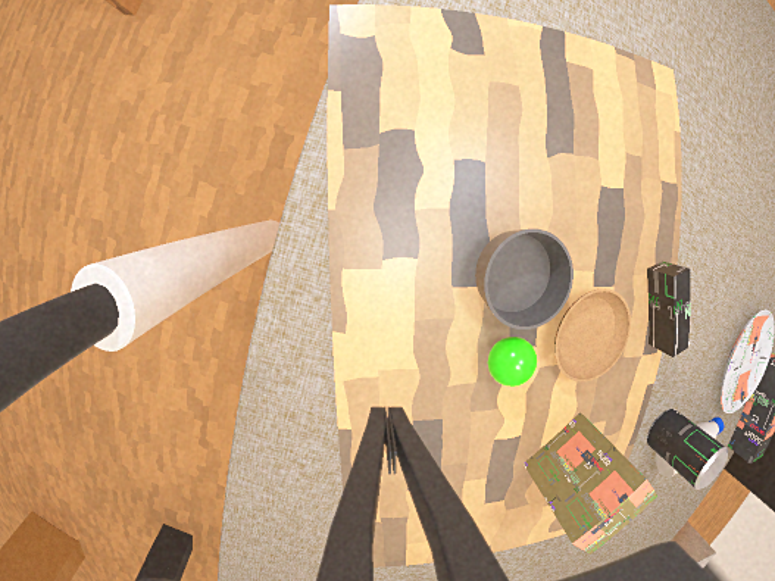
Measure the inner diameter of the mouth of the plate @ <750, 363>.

0.184 metres.

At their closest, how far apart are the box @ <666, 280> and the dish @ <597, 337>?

0.046 metres.

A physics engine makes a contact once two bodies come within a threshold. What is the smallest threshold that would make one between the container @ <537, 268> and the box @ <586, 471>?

0.158 metres.

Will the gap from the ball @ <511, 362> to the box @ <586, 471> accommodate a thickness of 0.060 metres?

Yes.

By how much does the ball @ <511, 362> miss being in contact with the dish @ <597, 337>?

0.026 metres.

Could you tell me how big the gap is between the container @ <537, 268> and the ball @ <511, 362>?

0.013 metres.

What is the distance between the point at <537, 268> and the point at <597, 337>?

0.116 metres.

